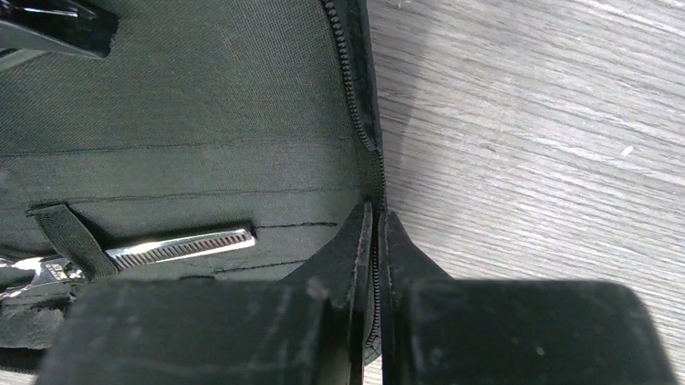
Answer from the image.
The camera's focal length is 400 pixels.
### left or right of the jaws: the strap seen at 70,239
1) right
2) left
2)

